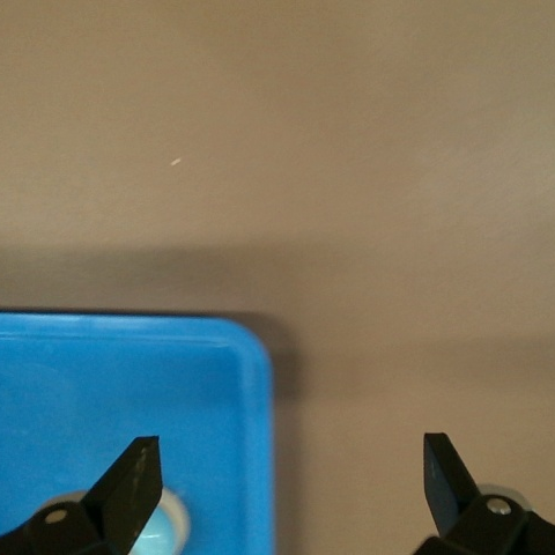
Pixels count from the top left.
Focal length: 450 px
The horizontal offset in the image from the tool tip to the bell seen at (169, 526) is 9.6 cm left.
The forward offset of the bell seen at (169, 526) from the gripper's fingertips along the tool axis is 13.6 cm.
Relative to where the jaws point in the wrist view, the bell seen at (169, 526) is 13.2 cm down.
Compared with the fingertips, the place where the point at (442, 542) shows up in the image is lower.
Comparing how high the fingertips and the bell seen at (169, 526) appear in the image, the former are higher.
